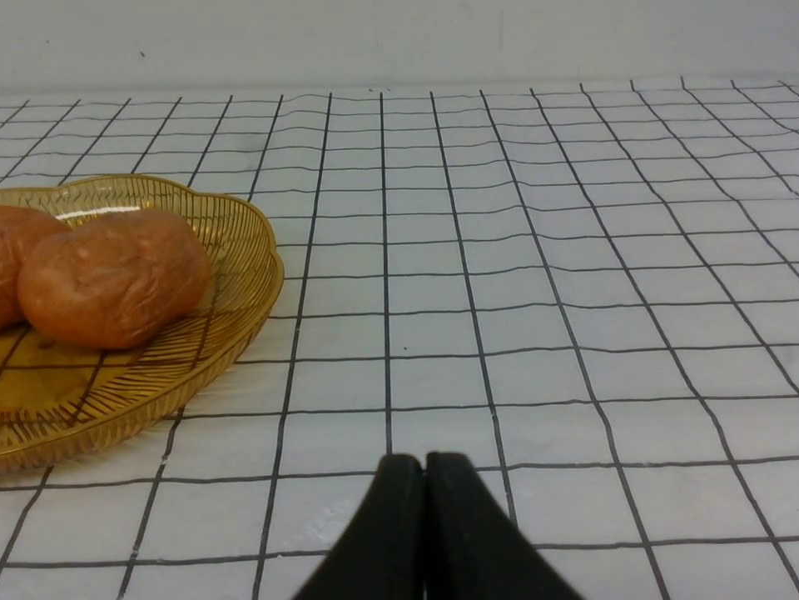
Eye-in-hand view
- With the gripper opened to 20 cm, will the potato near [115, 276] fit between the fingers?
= Yes.
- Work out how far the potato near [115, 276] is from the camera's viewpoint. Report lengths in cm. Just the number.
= 35.6
